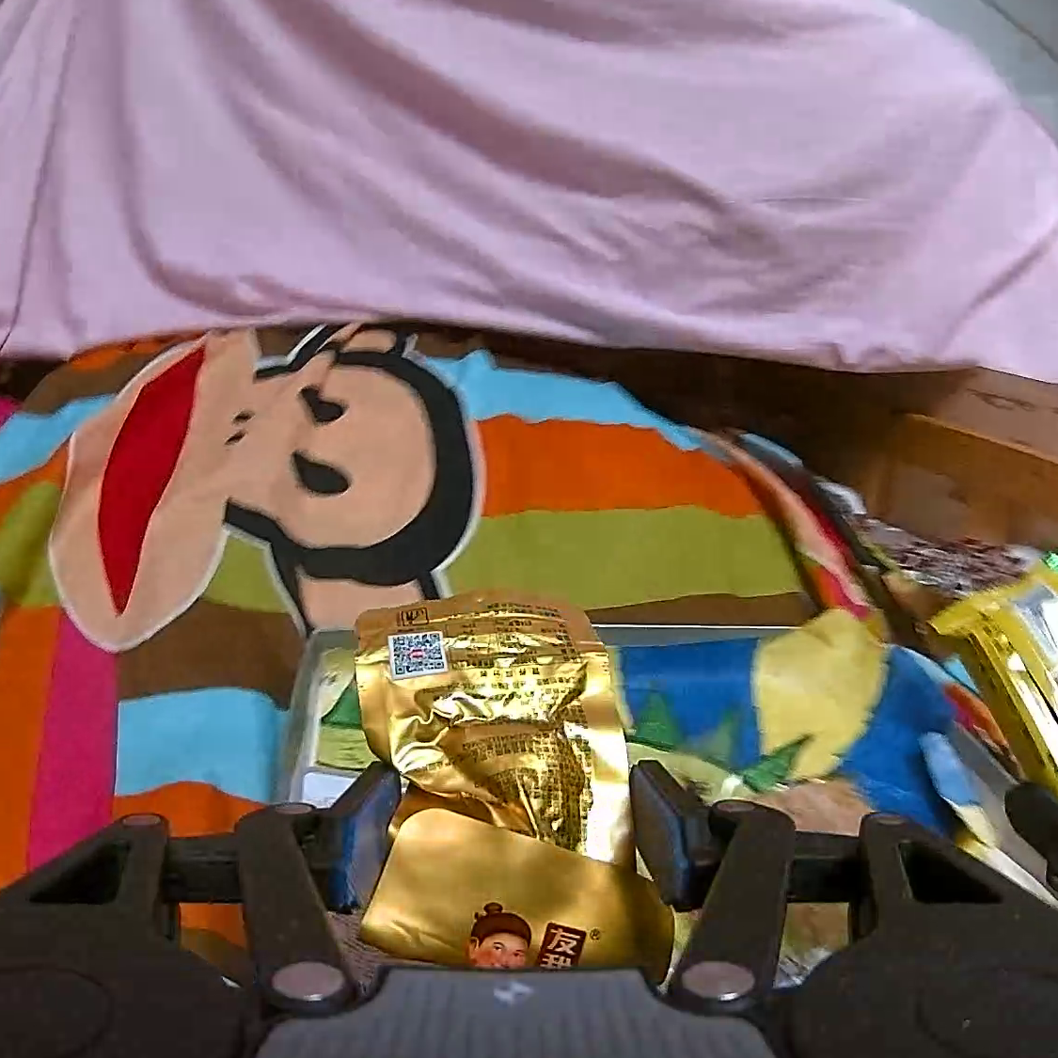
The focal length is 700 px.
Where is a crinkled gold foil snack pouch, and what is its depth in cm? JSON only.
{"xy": [490, 702], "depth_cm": 15.0}
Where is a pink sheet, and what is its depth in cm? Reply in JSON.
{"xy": [715, 153], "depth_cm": 52.2}
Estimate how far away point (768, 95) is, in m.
0.51
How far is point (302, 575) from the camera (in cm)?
40.3
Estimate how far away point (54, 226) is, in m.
0.53
